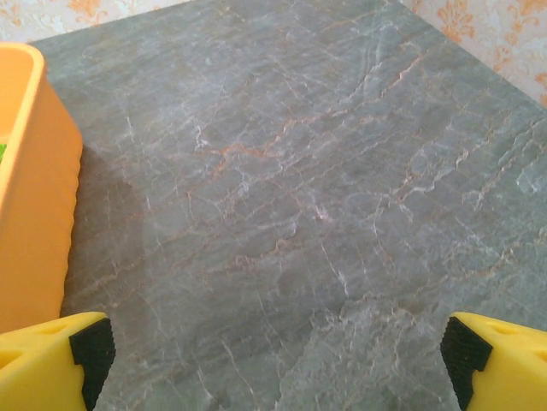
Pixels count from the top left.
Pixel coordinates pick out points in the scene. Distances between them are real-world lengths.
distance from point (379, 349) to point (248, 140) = 152 millimetres
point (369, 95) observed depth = 246 millimetres
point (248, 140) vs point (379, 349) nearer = point (379, 349)
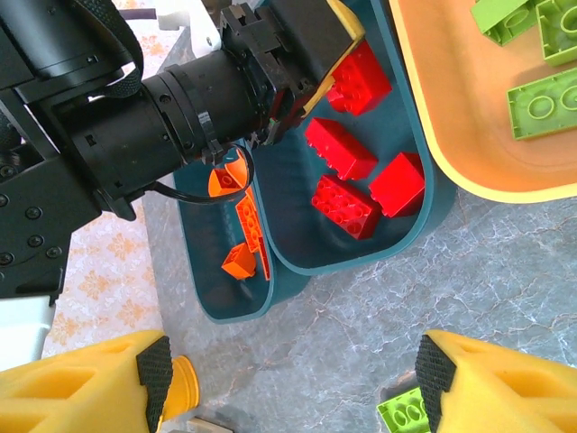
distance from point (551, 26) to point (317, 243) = 230 millimetres
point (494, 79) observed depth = 231 millimetres
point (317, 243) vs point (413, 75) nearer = point (413, 75)
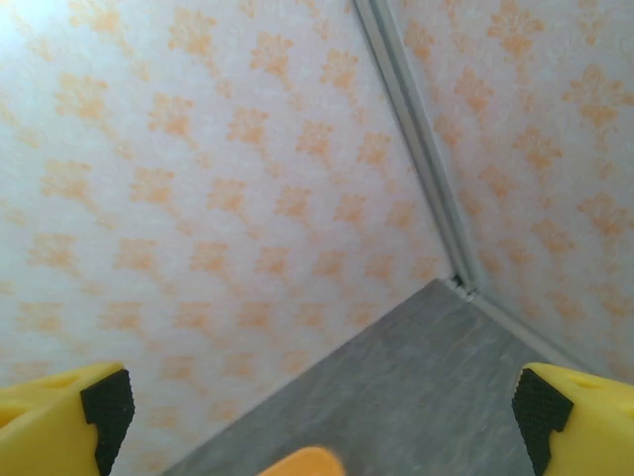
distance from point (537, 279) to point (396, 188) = 240 millimetres
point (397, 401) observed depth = 560 millimetres
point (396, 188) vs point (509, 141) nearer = point (509, 141)
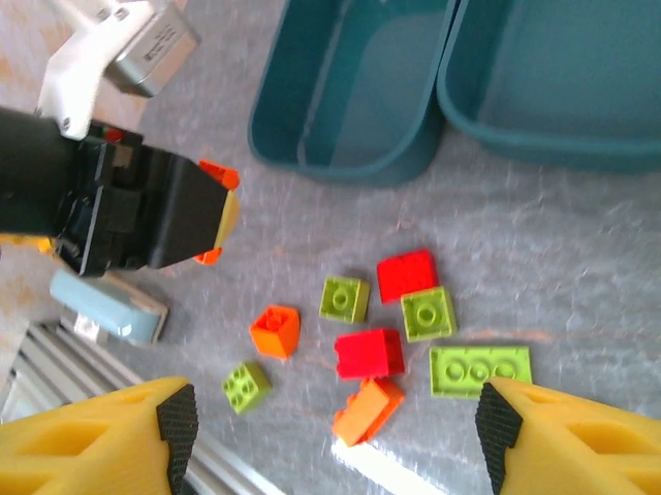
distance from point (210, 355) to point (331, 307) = 156 millimetres
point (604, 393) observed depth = 238 millimetres
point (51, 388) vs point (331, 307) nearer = point (331, 307)
